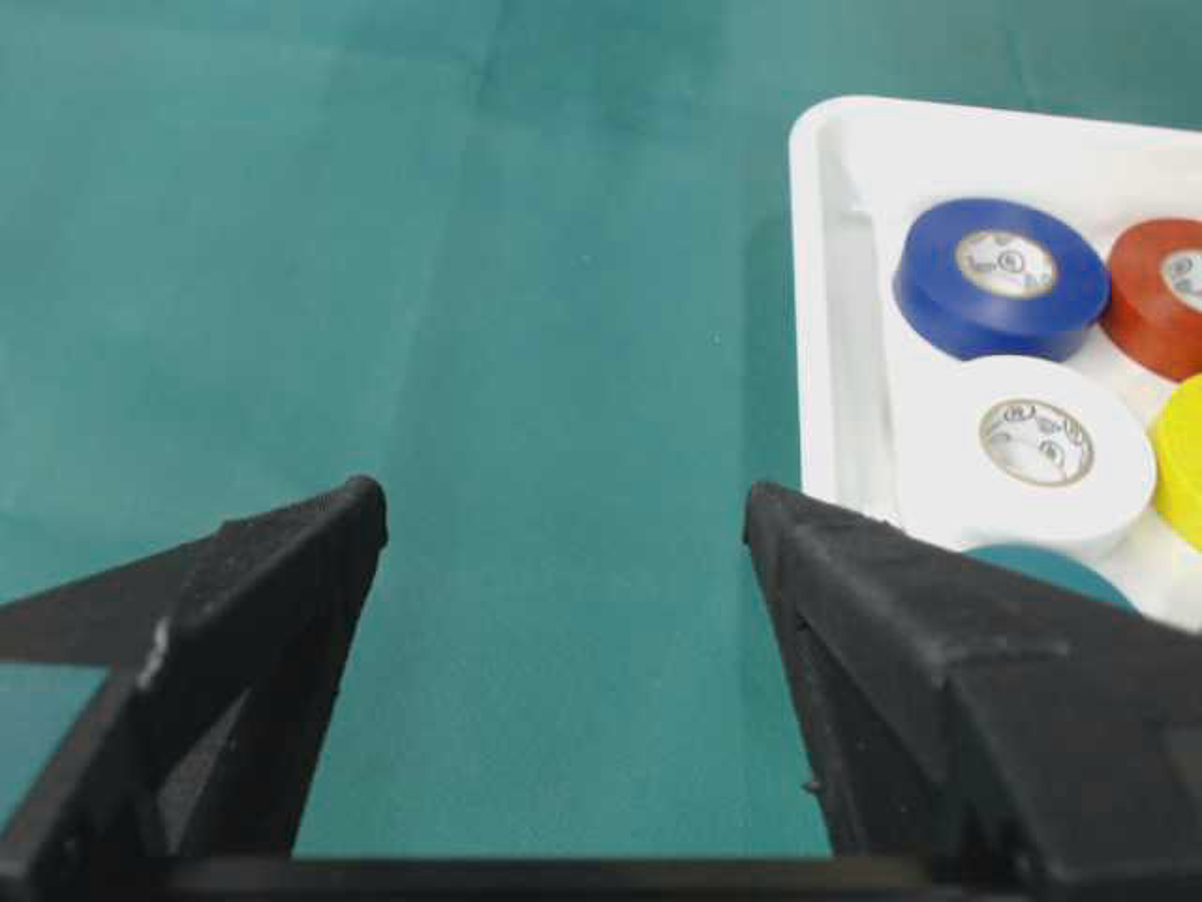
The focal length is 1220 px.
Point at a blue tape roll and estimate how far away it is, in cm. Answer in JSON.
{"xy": [996, 277], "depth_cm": 44.4}
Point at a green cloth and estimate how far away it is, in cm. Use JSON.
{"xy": [453, 248], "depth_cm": 46.2}
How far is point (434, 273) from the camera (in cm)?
45.3
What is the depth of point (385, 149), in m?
0.496
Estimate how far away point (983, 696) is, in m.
0.086
